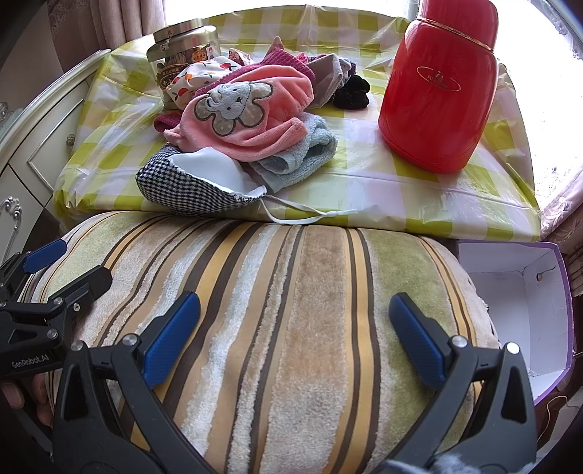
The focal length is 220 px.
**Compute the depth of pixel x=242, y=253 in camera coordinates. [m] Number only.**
0.142

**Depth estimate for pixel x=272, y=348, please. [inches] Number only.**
3.5

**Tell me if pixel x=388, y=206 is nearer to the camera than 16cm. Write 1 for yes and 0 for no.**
0

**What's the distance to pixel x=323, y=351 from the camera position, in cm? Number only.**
8.8

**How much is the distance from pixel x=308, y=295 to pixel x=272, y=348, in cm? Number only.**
3.5

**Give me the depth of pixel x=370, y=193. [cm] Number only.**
21.0

